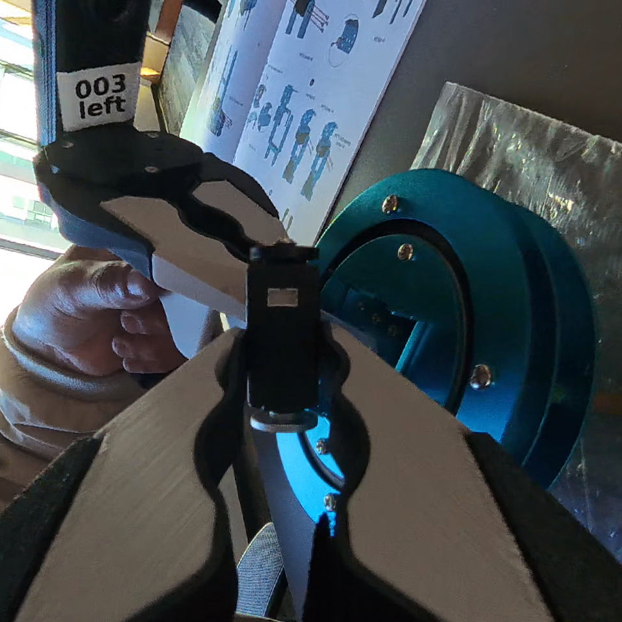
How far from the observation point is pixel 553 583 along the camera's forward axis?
2.58 inches

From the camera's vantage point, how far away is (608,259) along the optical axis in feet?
0.62

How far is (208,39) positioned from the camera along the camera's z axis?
370.8 centimetres

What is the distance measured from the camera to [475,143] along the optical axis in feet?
0.85

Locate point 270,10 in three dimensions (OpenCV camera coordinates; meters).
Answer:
(-0.038, -0.254, 0.499)

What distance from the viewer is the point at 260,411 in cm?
14.7

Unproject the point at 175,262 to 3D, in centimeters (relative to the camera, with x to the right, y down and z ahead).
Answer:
(-5.0, -1.5, 19.1)

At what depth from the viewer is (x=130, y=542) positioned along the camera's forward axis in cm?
6.8

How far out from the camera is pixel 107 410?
1.130 ft

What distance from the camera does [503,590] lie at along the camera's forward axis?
6.4 cm

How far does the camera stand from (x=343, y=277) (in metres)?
0.19

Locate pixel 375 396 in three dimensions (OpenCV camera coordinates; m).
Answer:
(0.012, 0.018, 0.103)
